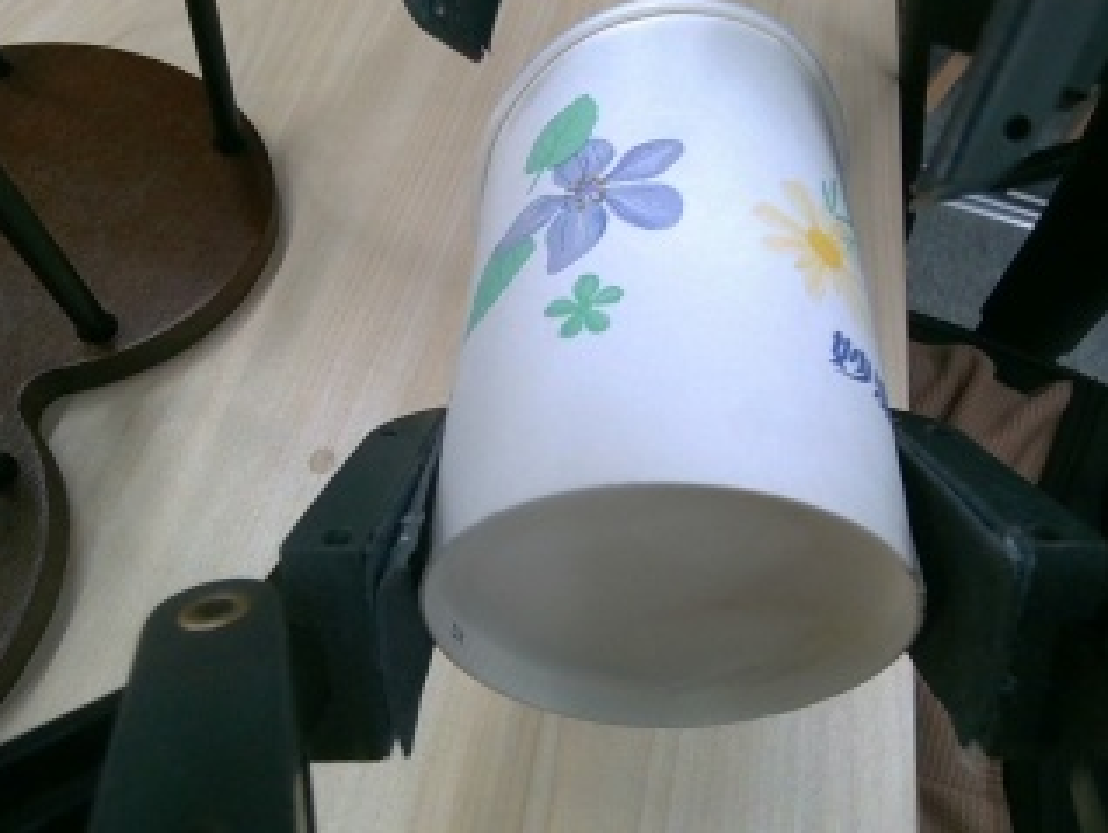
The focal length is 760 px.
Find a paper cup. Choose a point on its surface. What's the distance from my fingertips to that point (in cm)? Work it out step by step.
Where the fingertips would meet: at (650, 465), depth ≈ 11.4 cm
Paper cup: at (670, 583), depth ≈ 7.0 cm
Forward = object depth − fingertip depth = 7.0 − 11.4 = -4.4 cm
Right of the fingertips ≈ -0.2 cm
Down from the fingertips ≈ 0.8 cm
Distance = √(forward² + right² + down²) = √((-4.4)² + (-0.2)² + 0.8²) = 4.5 cm
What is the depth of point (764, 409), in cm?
6.4
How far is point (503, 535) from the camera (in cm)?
6.6
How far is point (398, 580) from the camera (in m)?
0.07
